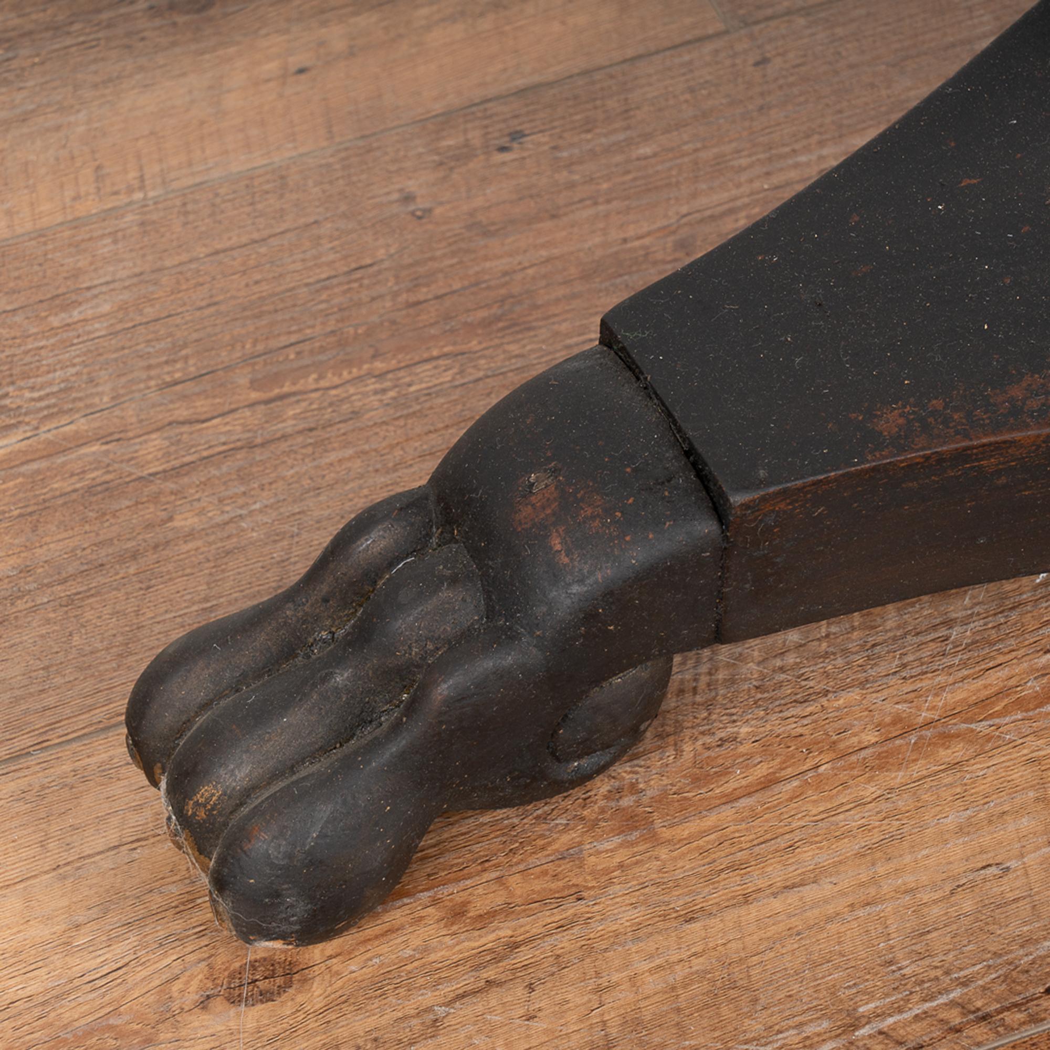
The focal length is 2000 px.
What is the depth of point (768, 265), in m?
0.43
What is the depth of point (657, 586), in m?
0.41
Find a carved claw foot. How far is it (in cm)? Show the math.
Position in the image: (433, 658)
Edges: (194, 856), (681, 457)
Apparent size = √((681 − 194)² + (856 − 457)²) = 630 px
Actual size ≈ 13.5 cm
Depth = focal length × actual size / apparent size = 2000 × 13.5 / 630 = 42.9 cm
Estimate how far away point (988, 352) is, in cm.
41.4
